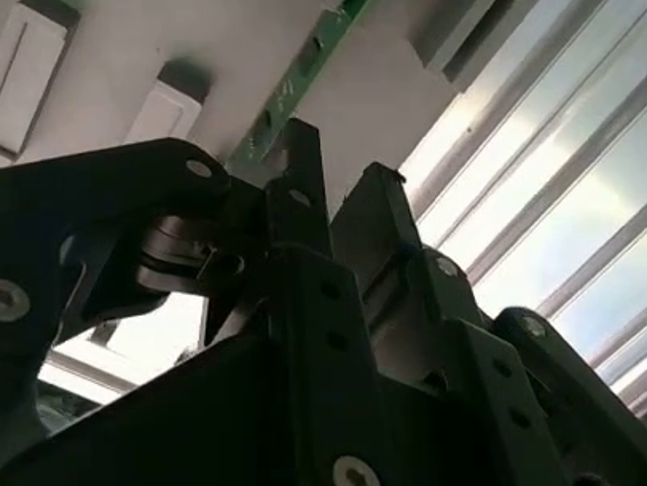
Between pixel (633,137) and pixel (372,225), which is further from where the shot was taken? pixel (633,137)
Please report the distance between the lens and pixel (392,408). 8.9 centimeters
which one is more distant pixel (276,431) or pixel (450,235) pixel (450,235)
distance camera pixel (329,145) 22.3 centimeters
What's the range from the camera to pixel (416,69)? 20.8 centimeters
